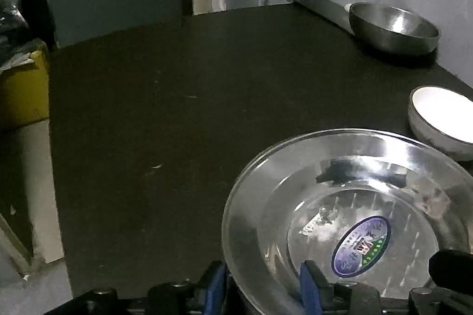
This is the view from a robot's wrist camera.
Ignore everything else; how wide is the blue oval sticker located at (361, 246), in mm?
25 mm.
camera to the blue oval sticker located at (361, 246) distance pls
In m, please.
0.193 m.
